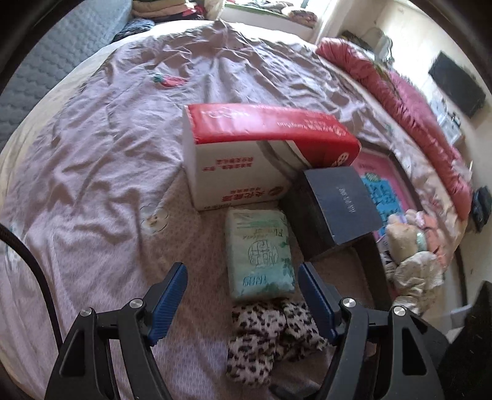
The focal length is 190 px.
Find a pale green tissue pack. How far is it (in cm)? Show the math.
Position in the image: (258, 246)
Edge pixels: (227, 255), (290, 250)
Size in pixels = sqrt((290 - 227)^2 + (255 - 250)^2) = 63 px
Actual size: about 5.2 cm
Distance from the camera = focal length * actual size / size in pixels = 190 * 5.2 / 63 = 15.7 cm
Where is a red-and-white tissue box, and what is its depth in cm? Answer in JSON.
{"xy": [246, 154], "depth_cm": 13.3}
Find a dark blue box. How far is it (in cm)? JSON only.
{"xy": [338, 203], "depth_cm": 15.1}
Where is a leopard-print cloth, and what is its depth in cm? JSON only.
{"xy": [271, 335], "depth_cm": 11.1}
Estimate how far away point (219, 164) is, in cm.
13.3
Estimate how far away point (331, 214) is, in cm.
14.4
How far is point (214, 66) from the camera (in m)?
0.338
